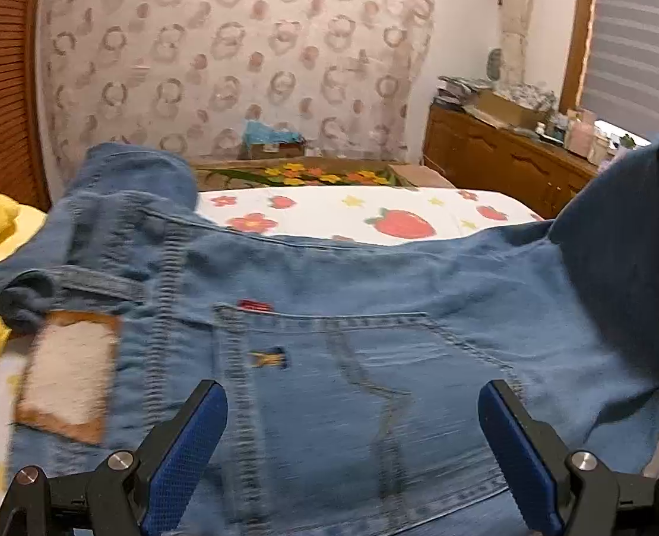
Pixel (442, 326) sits 9.6 in from the camera.
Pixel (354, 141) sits 83.5 in from the camera.
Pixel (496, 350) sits 9.0 in from the camera.
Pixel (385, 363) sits 8.2 in from the camera.
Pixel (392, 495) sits 5.7 in from the camera.
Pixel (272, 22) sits 64.2 in from the camera.
